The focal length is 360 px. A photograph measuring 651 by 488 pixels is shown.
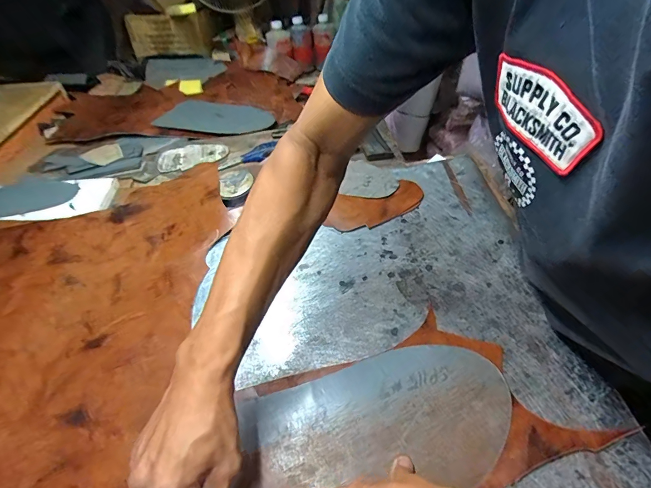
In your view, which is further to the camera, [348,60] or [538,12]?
[348,60]

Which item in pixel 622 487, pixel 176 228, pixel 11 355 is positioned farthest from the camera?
pixel 176 228

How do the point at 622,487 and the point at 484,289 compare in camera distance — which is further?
the point at 484,289

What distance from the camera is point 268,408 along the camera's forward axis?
0.37 meters

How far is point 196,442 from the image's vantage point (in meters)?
0.26

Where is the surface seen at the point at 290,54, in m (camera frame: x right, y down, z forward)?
(-0.108, -0.580, 1.089)

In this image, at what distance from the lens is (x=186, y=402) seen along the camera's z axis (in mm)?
270

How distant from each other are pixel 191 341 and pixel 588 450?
0.36 meters

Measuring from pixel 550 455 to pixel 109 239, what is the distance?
2.077ft

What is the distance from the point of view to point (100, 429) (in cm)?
37.0

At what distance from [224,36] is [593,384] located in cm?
137.0

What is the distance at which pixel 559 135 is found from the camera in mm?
208

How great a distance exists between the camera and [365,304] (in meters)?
0.45

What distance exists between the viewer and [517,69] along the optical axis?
0.21 metres

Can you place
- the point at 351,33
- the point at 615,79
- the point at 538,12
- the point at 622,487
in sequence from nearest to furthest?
the point at 615,79 → the point at 538,12 → the point at 351,33 → the point at 622,487

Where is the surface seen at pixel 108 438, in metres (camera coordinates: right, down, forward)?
(-0.220, 0.198, 0.363)

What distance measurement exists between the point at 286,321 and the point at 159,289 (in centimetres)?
19.6

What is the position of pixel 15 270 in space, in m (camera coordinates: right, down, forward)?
(-0.453, 0.039, 0.523)

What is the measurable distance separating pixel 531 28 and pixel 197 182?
563 millimetres

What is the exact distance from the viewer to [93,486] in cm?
33.3

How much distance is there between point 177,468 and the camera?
24.4cm

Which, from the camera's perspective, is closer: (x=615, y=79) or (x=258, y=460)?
(x=615, y=79)

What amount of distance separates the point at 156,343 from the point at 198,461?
8.71 inches
